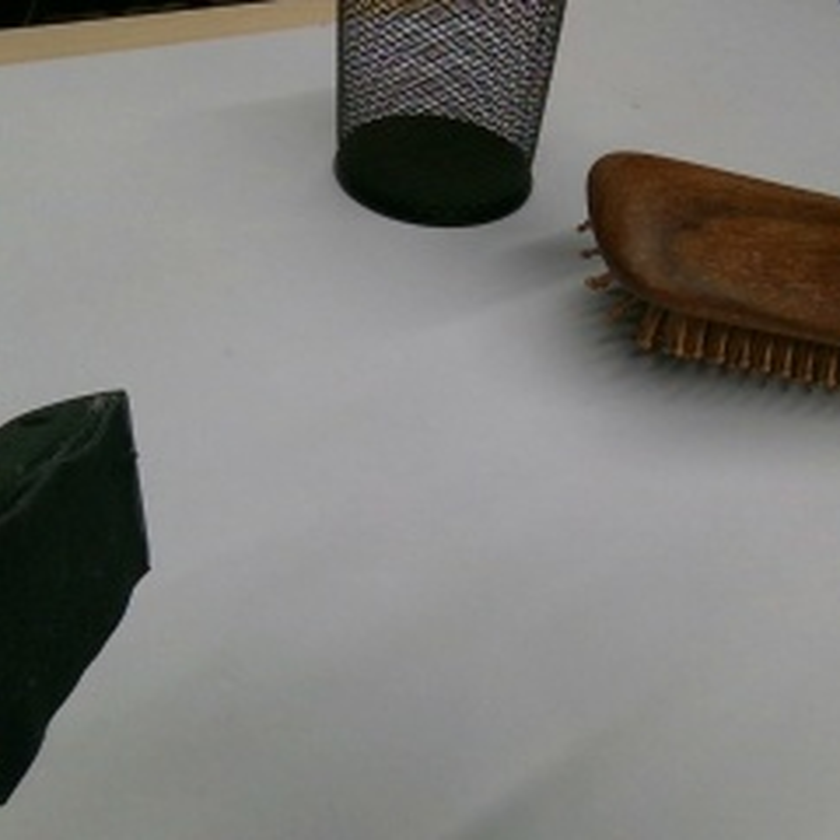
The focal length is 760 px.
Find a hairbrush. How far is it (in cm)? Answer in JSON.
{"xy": [785, 264], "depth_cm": 22.5}
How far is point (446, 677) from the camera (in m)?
0.171
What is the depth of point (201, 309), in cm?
24.7
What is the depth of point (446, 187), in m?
0.288
